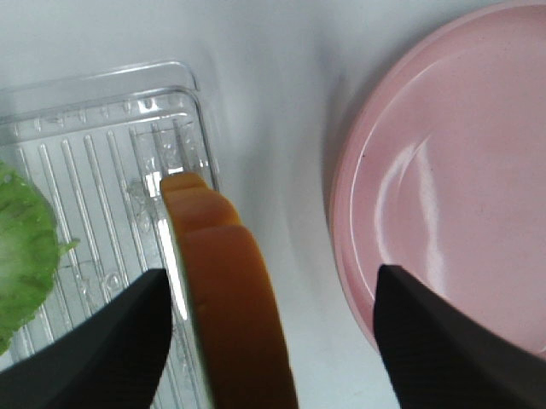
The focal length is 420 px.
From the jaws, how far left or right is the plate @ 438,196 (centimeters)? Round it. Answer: Right by 9 cm
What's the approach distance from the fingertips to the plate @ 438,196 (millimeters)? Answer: 110 mm
